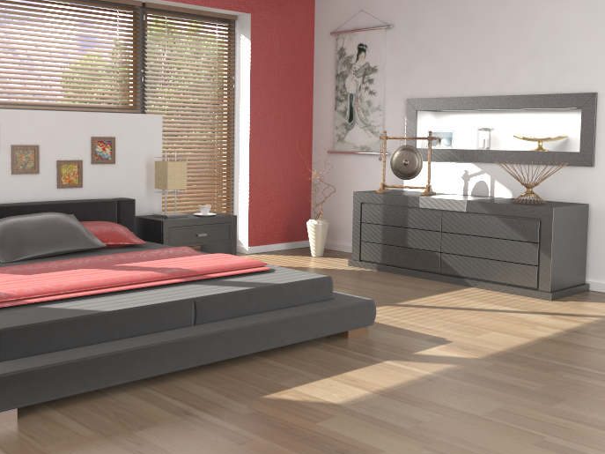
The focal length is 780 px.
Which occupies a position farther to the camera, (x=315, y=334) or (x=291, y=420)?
(x=315, y=334)

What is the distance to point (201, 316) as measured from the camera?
354 cm

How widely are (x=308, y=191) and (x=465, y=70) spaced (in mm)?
1952

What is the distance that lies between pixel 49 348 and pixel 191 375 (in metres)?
0.65

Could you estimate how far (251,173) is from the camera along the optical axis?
688cm

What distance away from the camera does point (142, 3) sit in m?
6.15

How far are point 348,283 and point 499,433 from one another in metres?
2.84

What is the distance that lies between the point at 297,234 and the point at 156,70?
2081 millimetres

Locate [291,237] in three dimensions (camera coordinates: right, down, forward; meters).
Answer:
(-0.10, 0.10, 7.31)

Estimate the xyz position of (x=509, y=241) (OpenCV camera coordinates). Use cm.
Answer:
(140, 10, 540)

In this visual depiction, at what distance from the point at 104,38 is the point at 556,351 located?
13.0ft

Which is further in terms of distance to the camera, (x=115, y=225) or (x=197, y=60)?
(x=197, y=60)

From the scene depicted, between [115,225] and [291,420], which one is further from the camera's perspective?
[115,225]

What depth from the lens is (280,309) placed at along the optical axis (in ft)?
12.7

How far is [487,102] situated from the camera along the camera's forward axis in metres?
6.05

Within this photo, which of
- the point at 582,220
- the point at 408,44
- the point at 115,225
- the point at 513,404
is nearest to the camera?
the point at 513,404

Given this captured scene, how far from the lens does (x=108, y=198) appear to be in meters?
5.64

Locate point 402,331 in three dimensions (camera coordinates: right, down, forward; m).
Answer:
(0.54, 0.56, 4.29)

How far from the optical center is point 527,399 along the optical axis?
3223mm

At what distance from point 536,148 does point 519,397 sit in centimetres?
309

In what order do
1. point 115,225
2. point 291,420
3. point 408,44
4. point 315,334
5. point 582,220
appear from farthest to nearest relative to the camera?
point 408,44 > point 582,220 > point 115,225 > point 315,334 > point 291,420

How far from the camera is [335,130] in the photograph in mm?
7155

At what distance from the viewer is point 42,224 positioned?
15.1 ft
